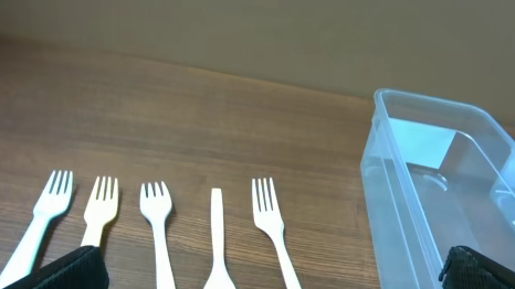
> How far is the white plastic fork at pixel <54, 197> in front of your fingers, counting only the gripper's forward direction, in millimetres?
190 millimetres
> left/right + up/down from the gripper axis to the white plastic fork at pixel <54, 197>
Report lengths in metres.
left 0.200 metres / down 0.117 metres
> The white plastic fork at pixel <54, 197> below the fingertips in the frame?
no
